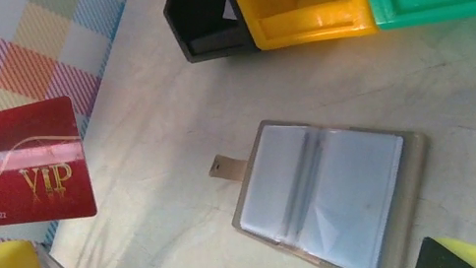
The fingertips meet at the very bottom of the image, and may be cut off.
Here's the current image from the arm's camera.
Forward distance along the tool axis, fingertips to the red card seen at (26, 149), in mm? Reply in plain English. Only counting the approach direction, the red card seen at (26, 149) is forward of the fingertip plane by 81 millimeters.
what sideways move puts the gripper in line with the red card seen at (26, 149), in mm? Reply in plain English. I need to move sideways to line up with the red card seen at (26, 149), and the move is 91 millimeters left.
